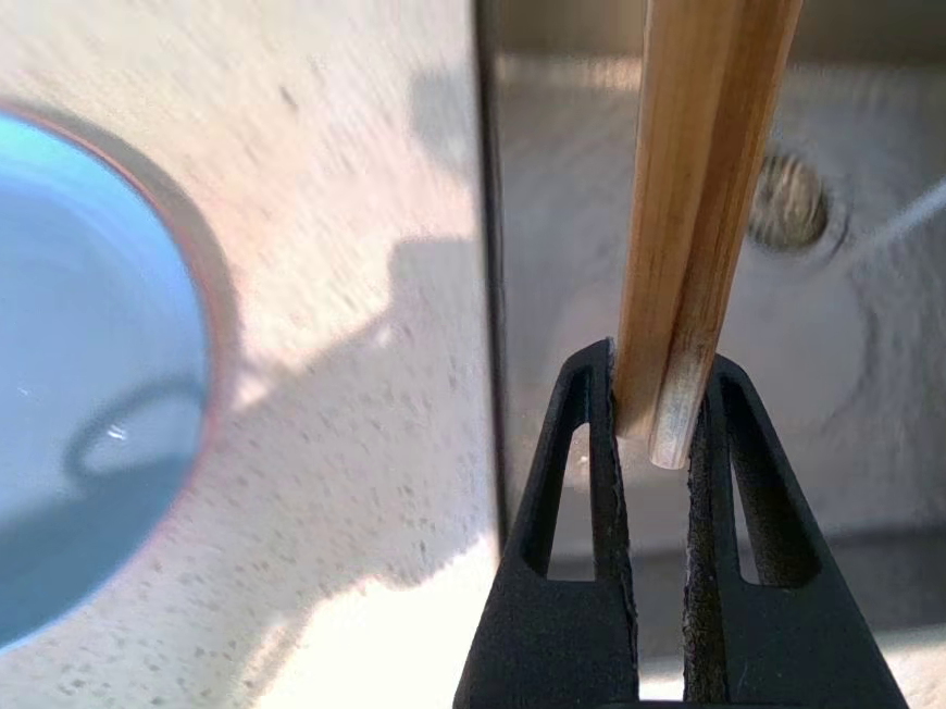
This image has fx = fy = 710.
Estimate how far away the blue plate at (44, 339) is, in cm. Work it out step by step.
Physical size ≈ 18.3 cm
Endpoints: (44, 128), (44, 625)
Apparent size = 625 - 128 = 497 px
Depth = focal length * physical size / apparent size = 710 * 18.3 / 497 = 26.1 cm
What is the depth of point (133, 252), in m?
0.26
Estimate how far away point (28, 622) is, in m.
0.24
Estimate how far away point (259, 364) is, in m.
0.28
